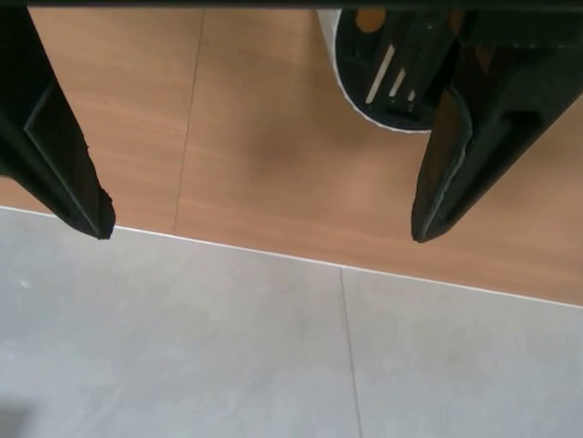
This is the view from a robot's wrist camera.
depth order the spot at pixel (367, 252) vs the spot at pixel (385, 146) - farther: The spot at pixel (367, 252).
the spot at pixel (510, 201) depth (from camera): 65 centimetres.
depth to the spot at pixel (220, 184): 59 centimetres.
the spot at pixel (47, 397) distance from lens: 46 centimetres.
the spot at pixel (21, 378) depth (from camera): 47 centimetres.
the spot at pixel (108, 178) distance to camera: 57 centimetres.
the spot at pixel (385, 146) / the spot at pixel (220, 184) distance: 24 centimetres.
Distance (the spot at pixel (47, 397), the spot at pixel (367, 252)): 52 centimetres.
